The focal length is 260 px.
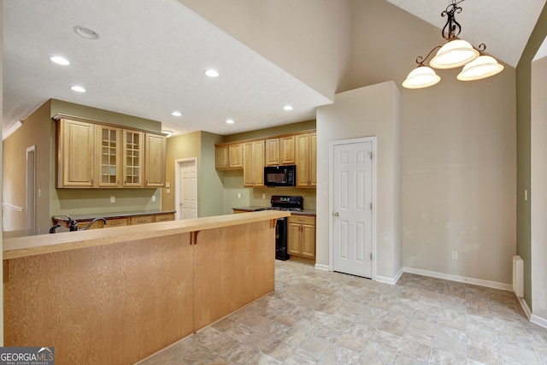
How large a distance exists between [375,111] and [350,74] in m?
1.38

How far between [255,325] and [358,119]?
10.3 ft

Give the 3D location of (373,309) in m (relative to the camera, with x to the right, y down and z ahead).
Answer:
(1.13, 1.42, 2.88)

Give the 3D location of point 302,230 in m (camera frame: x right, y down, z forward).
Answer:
(0.53, 0.87, 4.64)

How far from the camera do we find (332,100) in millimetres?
4098

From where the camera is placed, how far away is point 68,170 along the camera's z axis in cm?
391

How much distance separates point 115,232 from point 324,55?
3669mm

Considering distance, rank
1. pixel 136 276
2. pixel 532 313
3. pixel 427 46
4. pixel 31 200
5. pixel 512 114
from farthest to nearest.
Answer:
pixel 31 200 > pixel 427 46 > pixel 512 114 > pixel 532 313 > pixel 136 276

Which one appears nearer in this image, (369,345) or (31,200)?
(369,345)

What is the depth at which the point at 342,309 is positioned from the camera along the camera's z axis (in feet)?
9.42

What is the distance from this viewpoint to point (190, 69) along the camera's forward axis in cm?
291

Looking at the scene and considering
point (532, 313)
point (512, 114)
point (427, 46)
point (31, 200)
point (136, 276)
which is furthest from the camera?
point (31, 200)

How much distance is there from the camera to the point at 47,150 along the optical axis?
405 centimetres

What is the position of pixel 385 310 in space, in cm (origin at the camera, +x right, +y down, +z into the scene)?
(124, 142, 284)

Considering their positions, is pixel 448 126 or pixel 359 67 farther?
pixel 359 67

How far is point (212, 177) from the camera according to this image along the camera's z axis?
641 cm

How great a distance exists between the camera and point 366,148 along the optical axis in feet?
12.6

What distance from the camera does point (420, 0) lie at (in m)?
3.18

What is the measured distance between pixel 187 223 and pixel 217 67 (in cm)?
177

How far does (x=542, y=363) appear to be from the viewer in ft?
6.57

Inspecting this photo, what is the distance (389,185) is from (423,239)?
113 centimetres

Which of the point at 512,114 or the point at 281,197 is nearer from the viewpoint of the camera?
the point at 512,114

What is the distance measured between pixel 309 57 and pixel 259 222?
237 cm
